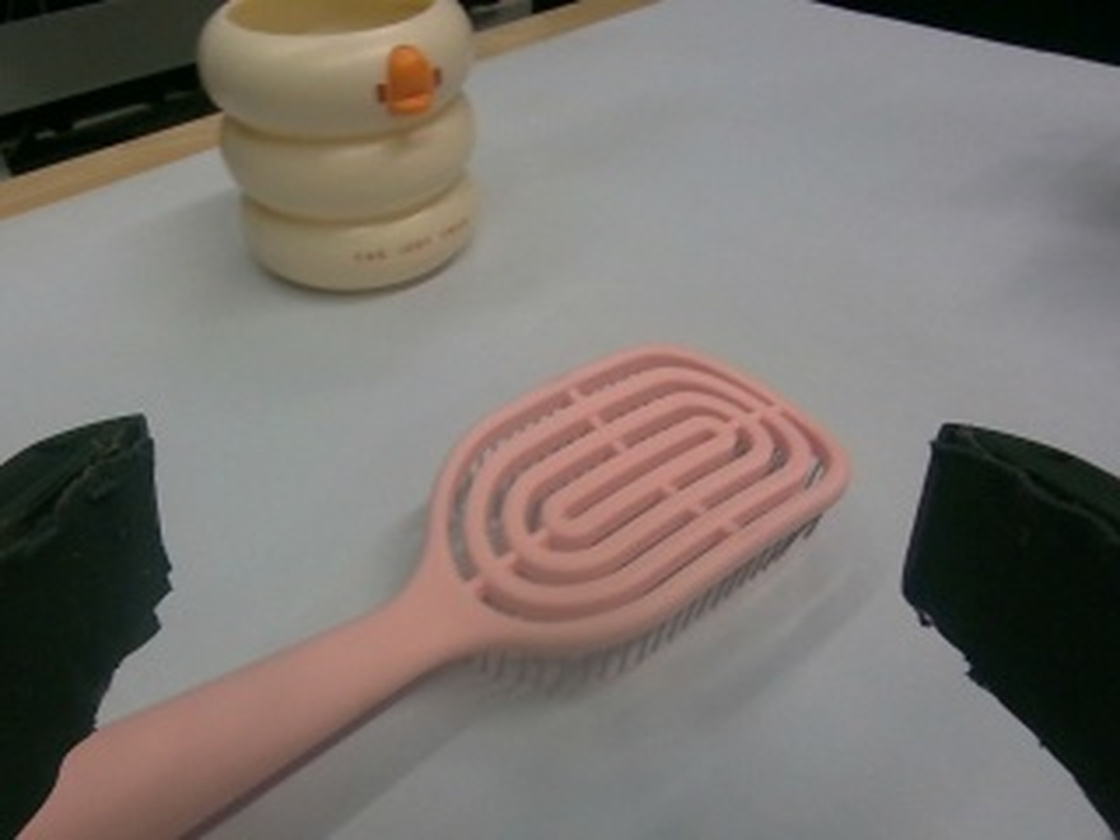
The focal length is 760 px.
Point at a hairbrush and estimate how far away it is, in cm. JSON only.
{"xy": [649, 477], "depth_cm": 19.4}
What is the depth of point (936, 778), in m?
0.169
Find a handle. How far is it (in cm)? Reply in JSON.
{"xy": [176, 761], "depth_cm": 15.1}
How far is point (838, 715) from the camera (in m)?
0.180
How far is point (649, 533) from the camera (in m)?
0.181
